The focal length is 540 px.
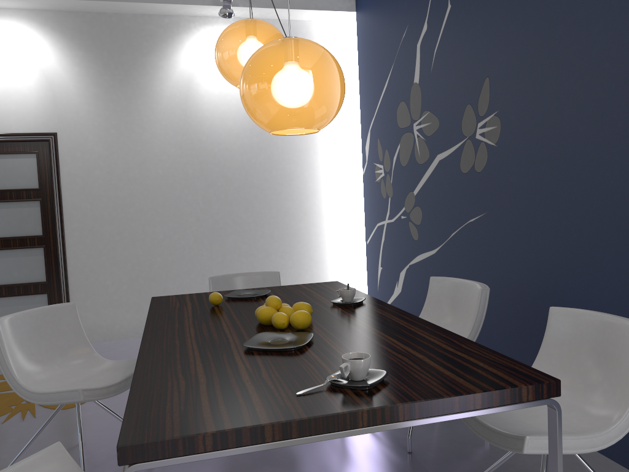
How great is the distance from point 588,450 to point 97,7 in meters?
5.26

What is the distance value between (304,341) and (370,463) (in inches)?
42.9

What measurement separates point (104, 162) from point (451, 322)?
12.5 ft

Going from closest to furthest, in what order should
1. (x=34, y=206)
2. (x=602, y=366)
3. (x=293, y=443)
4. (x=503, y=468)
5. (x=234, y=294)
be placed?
(x=293, y=443) < (x=602, y=366) < (x=503, y=468) < (x=234, y=294) < (x=34, y=206)

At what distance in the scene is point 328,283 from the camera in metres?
3.34

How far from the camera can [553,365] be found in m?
2.22

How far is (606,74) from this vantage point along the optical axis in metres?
2.47

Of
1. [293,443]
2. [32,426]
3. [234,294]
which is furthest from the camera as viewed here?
[32,426]

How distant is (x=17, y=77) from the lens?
16.7 feet

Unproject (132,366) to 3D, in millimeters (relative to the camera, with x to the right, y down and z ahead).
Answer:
(-930, 667, 2782)

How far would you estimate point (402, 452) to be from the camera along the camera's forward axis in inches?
109

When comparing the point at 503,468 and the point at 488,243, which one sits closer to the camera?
the point at 503,468

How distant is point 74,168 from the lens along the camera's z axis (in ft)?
17.2

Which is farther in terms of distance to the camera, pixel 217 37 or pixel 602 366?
pixel 217 37

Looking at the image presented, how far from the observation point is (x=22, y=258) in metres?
5.21

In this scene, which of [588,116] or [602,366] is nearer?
[602,366]

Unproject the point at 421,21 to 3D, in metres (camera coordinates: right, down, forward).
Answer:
(0.82, -1.64, 4.18)

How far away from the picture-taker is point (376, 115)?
17.0ft

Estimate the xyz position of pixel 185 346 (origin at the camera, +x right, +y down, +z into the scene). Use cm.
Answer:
(-47, 40, 199)

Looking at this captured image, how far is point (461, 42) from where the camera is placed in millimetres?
3644

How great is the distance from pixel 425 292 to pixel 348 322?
2276 mm

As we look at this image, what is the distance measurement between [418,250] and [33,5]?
4.13m

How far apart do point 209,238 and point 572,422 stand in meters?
4.23
